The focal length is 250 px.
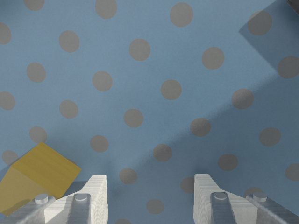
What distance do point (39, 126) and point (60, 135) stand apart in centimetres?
1.2

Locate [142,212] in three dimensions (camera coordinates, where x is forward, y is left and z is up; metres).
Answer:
(0.132, 0.004, -0.053)

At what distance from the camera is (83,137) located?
122 mm

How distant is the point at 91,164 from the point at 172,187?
0.140 ft

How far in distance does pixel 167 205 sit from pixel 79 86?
2.94 inches

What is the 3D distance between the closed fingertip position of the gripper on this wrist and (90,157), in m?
0.04

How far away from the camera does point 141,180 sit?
126 millimetres

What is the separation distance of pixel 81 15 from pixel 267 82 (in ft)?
0.28

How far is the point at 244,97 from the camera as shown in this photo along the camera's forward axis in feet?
0.35

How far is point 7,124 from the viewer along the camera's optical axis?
12.4 cm

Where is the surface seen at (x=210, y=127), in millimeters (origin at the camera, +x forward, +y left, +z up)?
(114, -28, -7)

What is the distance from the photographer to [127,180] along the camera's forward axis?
0.416 feet

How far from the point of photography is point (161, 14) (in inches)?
4.00

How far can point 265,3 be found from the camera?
0.10 meters

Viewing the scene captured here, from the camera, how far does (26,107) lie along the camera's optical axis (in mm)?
121

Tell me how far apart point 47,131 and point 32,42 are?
43mm

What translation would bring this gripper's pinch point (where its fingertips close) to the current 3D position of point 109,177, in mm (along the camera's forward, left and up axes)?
(7, 21, 8)

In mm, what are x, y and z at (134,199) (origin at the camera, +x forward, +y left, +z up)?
(130, 8, -46)

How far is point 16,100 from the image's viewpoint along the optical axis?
120mm
